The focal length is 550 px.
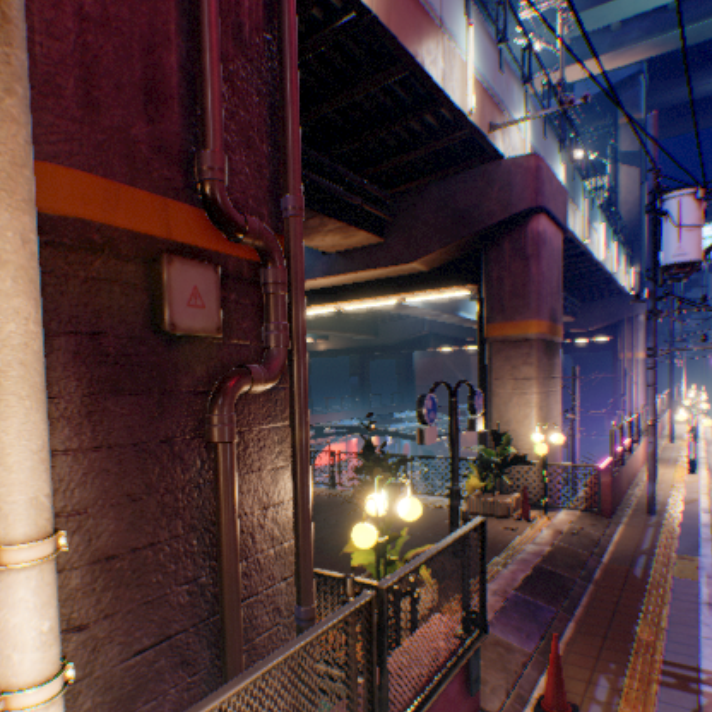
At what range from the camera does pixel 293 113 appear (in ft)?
17.7

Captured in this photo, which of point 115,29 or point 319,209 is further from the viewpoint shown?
point 319,209

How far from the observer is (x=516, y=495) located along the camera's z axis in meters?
14.3

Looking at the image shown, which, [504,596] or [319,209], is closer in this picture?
[504,596]

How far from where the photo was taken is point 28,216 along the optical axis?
5.05ft

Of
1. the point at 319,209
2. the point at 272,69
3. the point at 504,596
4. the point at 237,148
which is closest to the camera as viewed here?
the point at 237,148

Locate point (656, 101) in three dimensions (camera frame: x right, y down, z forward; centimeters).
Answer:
(2230, -1896, 4788)

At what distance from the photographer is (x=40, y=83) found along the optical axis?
3446 mm

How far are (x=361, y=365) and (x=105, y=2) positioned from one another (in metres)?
67.5

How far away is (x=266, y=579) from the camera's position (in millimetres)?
5095

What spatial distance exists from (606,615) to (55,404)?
333 inches

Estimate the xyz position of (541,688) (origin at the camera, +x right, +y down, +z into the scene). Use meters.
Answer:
(2.12, 3.88, 6.34)

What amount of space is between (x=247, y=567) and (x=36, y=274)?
3996 mm

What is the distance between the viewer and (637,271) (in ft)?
144

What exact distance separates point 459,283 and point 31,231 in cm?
1645

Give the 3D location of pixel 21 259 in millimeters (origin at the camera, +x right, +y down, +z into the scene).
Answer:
(-971, -279, 1502)

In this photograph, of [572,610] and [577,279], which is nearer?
[572,610]

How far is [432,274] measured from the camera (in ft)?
58.6

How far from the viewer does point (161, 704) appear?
3.88 metres

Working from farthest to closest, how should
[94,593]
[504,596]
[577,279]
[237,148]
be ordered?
1. [577,279]
2. [504,596]
3. [237,148]
4. [94,593]

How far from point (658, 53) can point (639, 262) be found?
12989mm

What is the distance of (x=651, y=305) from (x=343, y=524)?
9.45 meters

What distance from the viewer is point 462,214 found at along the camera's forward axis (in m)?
15.9
